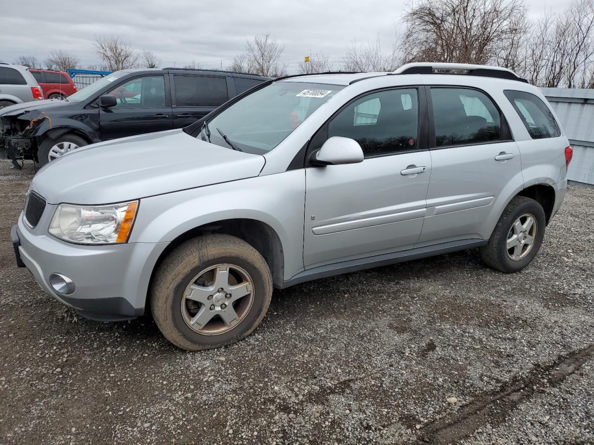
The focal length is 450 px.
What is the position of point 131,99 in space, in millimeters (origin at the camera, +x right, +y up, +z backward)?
(-2689, 1990, -7367)

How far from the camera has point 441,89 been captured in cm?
359

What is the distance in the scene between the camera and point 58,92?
1945cm

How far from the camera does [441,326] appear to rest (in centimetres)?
327

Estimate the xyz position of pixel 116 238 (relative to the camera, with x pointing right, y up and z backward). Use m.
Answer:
(-0.97, -0.09, -2.44)

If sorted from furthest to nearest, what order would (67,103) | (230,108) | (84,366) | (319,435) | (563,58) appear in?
(563,58), (67,103), (230,108), (84,366), (319,435)

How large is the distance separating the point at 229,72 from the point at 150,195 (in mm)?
6084

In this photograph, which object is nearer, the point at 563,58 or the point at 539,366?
the point at 539,366

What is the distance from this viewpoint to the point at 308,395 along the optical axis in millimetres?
2498

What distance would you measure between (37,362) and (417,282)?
9.55 ft

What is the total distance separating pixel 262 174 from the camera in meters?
2.81

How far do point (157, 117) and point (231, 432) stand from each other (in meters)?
6.15

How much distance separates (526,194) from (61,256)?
388 centimetres

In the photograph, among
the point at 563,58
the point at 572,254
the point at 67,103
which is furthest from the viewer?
the point at 563,58

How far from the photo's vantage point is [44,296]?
345cm

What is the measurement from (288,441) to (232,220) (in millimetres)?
1297

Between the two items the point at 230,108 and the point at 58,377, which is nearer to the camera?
the point at 58,377

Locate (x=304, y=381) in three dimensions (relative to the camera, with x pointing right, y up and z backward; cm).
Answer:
(4, -91, -261)

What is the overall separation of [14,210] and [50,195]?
12.3 feet

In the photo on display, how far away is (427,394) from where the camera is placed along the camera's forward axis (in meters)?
2.54

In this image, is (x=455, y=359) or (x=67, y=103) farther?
(x=67, y=103)

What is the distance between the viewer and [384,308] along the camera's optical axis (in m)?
3.49

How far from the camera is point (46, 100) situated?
832 cm
